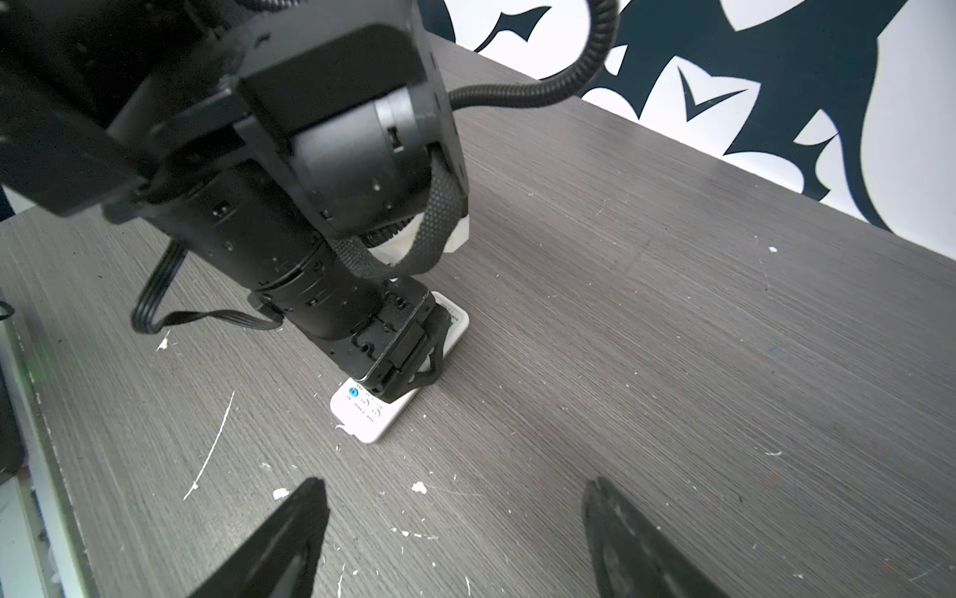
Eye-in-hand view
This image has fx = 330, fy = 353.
For alignment with the remote control near (372,419), what lateral step should the arm take? left: 2.4 in
How far forward of the tool tip is the remote control near (372,419), along the tool axis? 5.1 in
